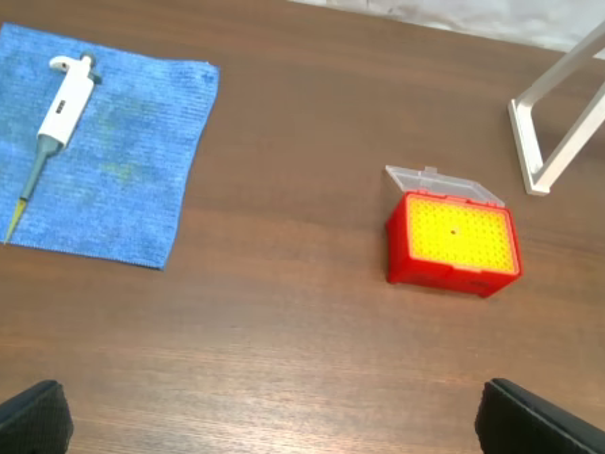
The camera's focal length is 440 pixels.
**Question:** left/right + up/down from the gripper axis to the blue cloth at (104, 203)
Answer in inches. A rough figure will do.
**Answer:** left by 8 inches / down by 4 inches

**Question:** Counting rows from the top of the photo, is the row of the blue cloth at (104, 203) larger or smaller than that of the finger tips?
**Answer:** smaller

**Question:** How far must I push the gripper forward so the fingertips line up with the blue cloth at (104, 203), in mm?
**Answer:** approx. 372 millimeters

